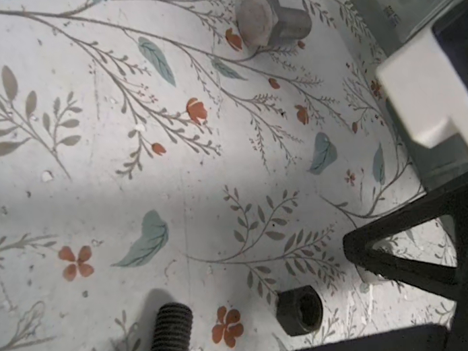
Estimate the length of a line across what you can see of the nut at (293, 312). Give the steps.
Physical span ≈ 2.4 cm
Endpoints: (275, 316), (323, 306)
Span in the image = sqrt((323 - 275)^2 + (316 - 306)^2) = 49 px
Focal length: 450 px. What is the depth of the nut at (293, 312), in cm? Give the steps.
Distance from the camera = focal length * physical span / span in the image = 450 * 2.4 / 49 = 22.0 cm
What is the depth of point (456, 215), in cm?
22.0
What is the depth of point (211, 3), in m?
0.237
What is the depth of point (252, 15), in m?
0.239
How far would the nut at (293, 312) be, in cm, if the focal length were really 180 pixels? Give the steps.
Distance from the camera = focal length * physical span / span in the image = 180 * 2.4 / 49 = 8.8 cm
